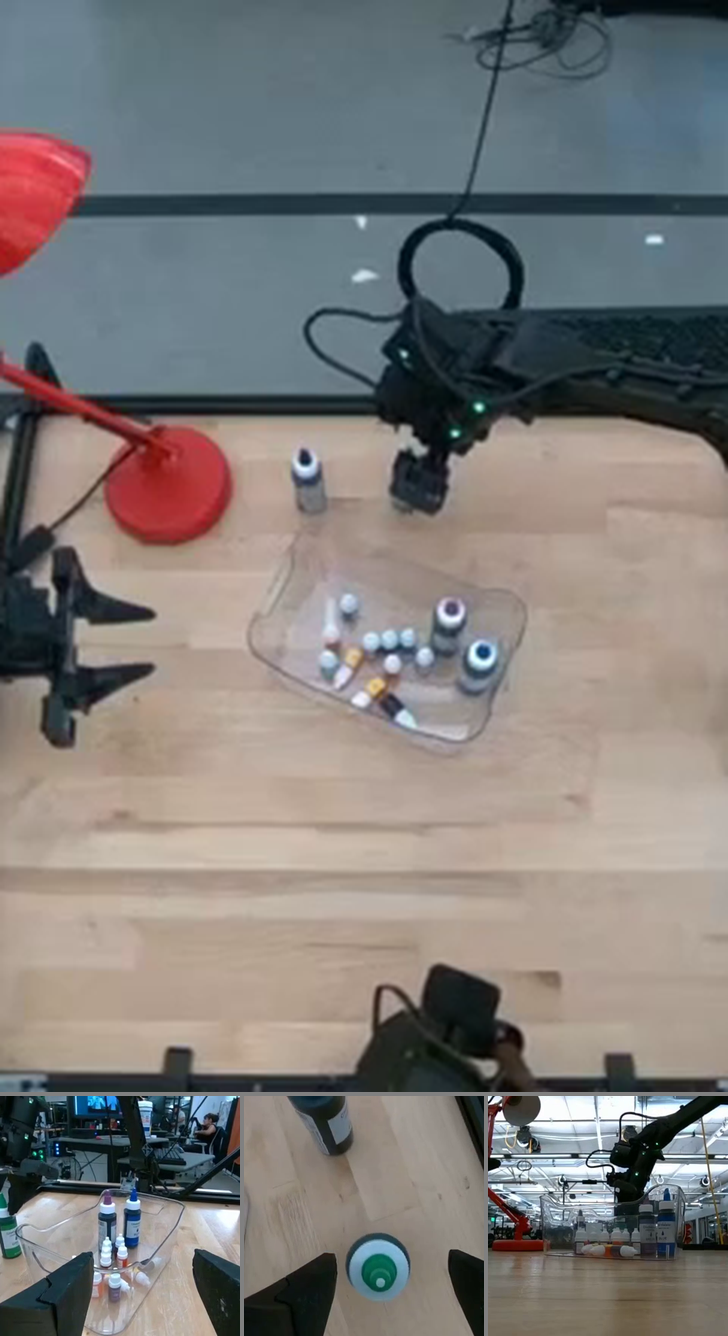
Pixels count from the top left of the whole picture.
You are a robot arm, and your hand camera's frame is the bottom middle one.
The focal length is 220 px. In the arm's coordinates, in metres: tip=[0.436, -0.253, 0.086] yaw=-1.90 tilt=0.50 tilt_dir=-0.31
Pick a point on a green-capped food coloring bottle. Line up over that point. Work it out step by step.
Green-capped food coloring bottle: pixel (379, 1269)
Spot straight below the gripper: (392, 1257)
Error right in the image ≈ -0.007 m
Error up in the image ≈ -0.004 m
Image right, in the arm's axes = (cos(yaw), sin(yaw)) = (cos(-1.90), sin(-1.90)) = (-0.323, -0.946)
Image up, in the arm's axes = (-sin(yaw), cos(yaw)) = (0.946, -0.323)
Move = error right × image right + error up × image up = -0.007 × (-0.323, -0.946) + (-0.004) × (0.946, -0.323) = (-0.002, 0.008) m
Goal = tip + move = (0.436, -0.253) + (-0.002, 0.008) = (0.434, -0.245) m
Length of the move = √((-0.002)² + 0.008²) = 0.008 m
Lined up to begin with (within 0.02 m)? 0.008 < 0.02, so yes
